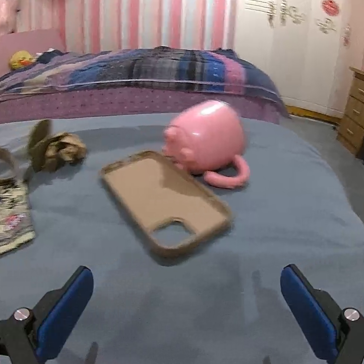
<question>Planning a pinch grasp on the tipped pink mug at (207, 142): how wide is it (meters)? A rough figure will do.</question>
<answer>0.09 m</answer>
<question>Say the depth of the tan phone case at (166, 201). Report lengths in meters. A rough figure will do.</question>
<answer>0.22 m</answer>
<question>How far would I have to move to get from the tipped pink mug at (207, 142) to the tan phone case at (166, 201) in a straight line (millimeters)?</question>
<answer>73 mm</answer>
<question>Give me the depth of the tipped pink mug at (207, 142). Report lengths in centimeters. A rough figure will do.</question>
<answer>23 cm</answer>
